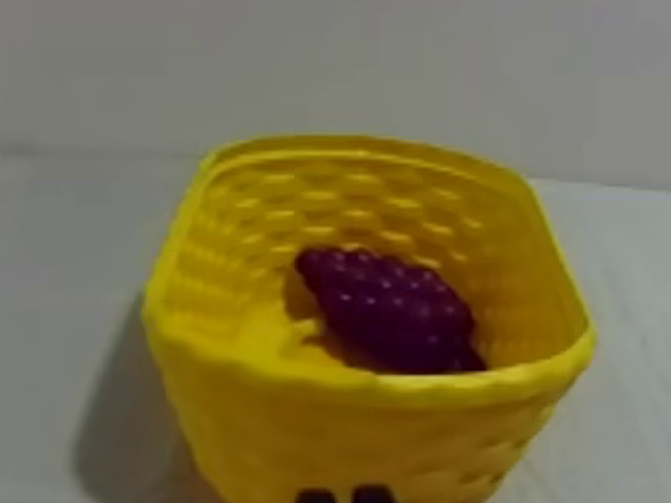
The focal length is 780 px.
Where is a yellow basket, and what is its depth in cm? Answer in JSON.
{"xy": [253, 429], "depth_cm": 29.8}
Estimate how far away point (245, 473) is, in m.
0.322
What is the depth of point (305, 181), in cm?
46.9
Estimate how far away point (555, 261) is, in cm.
36.5
